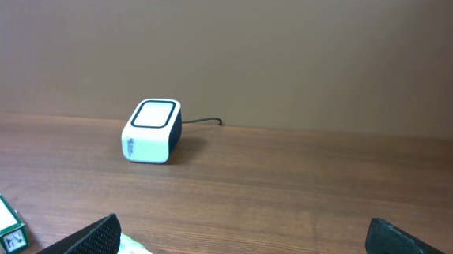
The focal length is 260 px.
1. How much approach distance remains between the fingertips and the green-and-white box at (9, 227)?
14.2 centimetres
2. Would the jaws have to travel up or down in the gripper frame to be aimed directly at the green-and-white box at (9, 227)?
down
